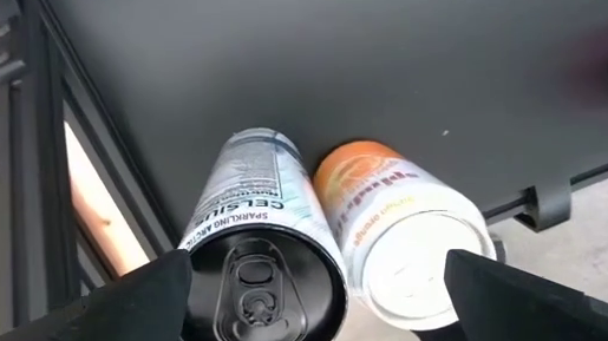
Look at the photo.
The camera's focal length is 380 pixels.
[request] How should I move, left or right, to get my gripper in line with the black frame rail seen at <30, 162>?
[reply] left
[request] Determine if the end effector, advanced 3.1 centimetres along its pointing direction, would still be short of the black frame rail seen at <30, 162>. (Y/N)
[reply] Y
